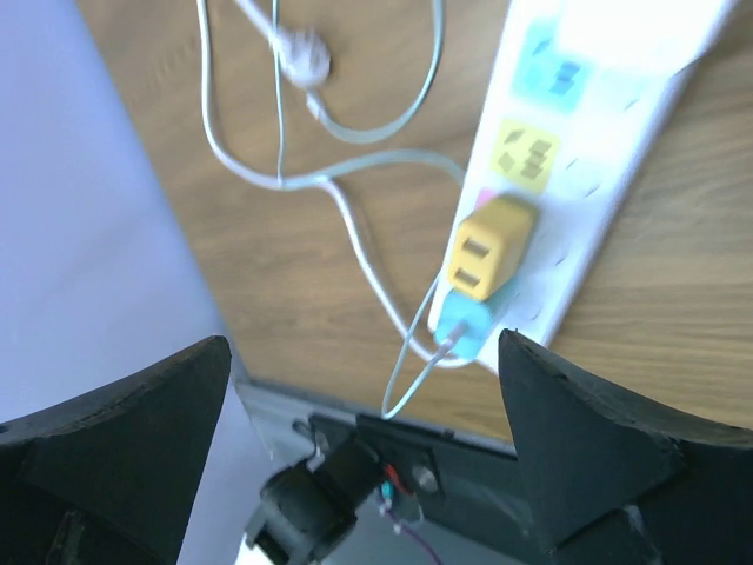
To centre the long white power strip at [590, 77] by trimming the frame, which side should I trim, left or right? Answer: Left.
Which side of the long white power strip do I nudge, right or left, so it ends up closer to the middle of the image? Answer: Right.
